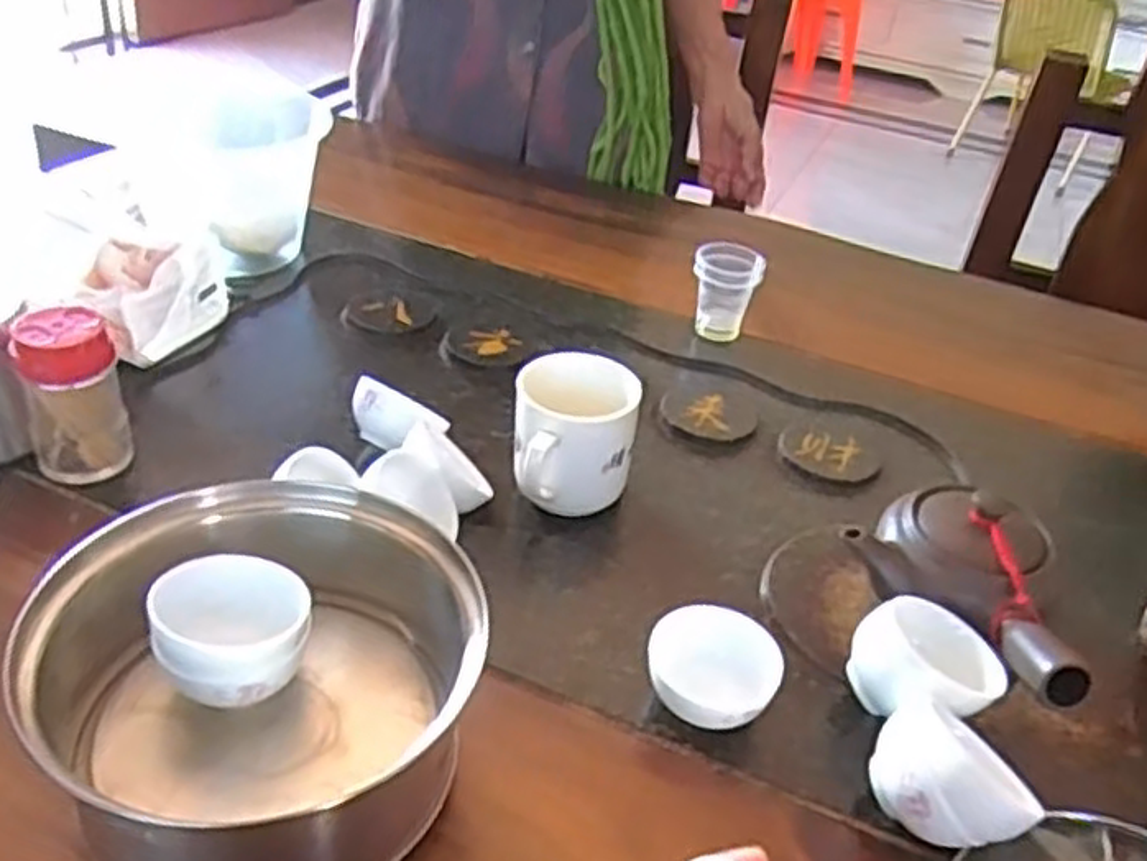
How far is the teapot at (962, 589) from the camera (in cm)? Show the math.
Endpoints: (842, 528), (1088, 694)
Physical size: about 15.4 cm
Size in the image = sqrt((1088 - 842)^2 + (694 - 528)^2) = 297 px
Focal length: about 1000 px
Distance from the camera = focal length * physical size / size in the image = 1000 * 15.4 / 297 = 51.9 cm
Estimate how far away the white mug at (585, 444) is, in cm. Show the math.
Endpoints: (578, 351), (578, 517)
Physical size: about 9.8 cm
Size in the image = 517 - 351 = 166 px
Distance from the camera = focal length * physical size / size in the image = 1000 * 9.8 / 166 = 59.0 cm
